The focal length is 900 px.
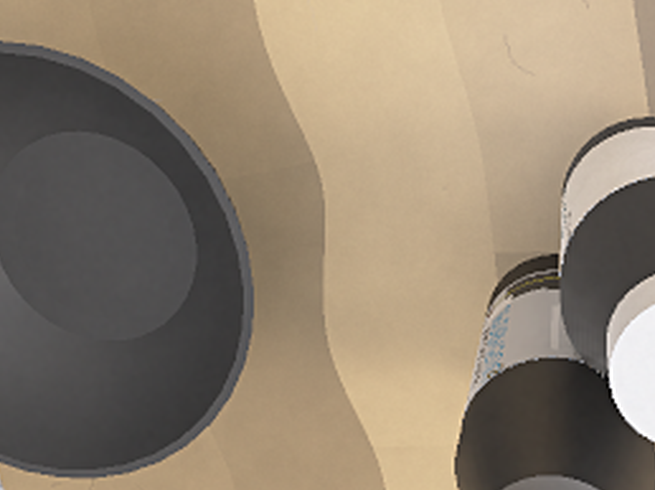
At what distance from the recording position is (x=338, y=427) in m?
0.30

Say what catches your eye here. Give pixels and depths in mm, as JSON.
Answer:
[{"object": "bowl", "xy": [39, 260], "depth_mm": 309}, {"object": "bottle", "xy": [544, 458], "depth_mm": 174}]

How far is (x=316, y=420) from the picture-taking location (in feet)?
1.00

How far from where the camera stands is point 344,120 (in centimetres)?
27.2

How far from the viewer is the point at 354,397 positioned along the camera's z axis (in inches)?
11.82

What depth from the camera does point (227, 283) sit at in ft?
0.91

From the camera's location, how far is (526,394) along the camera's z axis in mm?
188

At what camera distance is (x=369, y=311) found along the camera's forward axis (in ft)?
0.95
